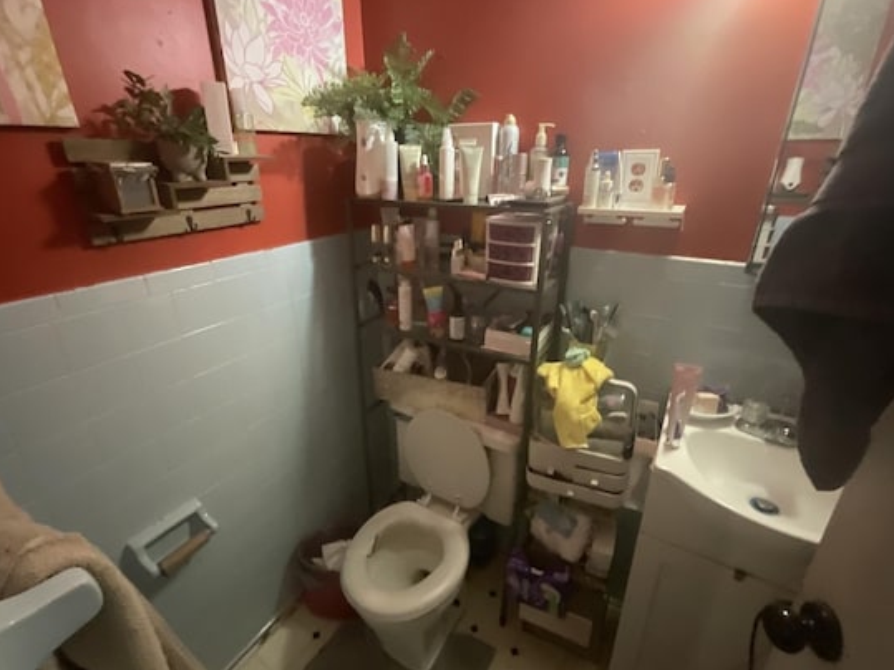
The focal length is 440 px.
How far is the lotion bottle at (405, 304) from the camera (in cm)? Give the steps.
Edge pixels: (404, 277), (405, 331)
True size ≈ 17.7 cm
Apparent size = √((405 - 404)² + (331 - 277)²) = 54 px
Depth = focal length × true size / apparent size = 440 × 17.7 / 54 = 144.2 cm
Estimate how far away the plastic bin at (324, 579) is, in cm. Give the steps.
Edge pixels: (324, 530), (327, 618)
True size ≈ 32.0 cm
Apparent size = √((327 - 324)² + (618 - 530)²) = 88 px
Depth = focal length × true size / apparent size = 440 × 32.0 / 88 = 160.0 cm
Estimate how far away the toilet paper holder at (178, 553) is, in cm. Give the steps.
Edge pixels: (139, 566), (207, 511)
True size ≈ 23.1 cm
Apparent size = √((207 - 139)² + (566 - 511)²) = 87 px
Depth = focal length × true size / apparent size = 440 × 23.1 / 87 = 116.8 cm
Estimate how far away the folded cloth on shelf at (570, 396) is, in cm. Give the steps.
Edge pixels: (573, 361), (573, 449)
True size ≈ 24.1 cm
Apparent size = 449 - 361 = 88 px
Depth = focal length × true size / apparent size = 440 × 24.1 / 88 = 120.5 cm
